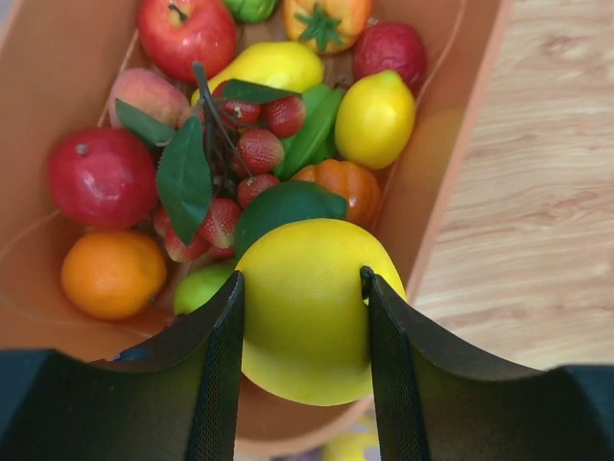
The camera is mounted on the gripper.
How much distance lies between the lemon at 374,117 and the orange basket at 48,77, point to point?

22.7 centimeters

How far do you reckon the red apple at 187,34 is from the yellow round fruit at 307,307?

It's about 26.4 centimeters.

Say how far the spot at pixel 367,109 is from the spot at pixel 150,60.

Approximately 19.4 centimeters.

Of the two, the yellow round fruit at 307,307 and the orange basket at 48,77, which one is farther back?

The more distant is the orange basket.

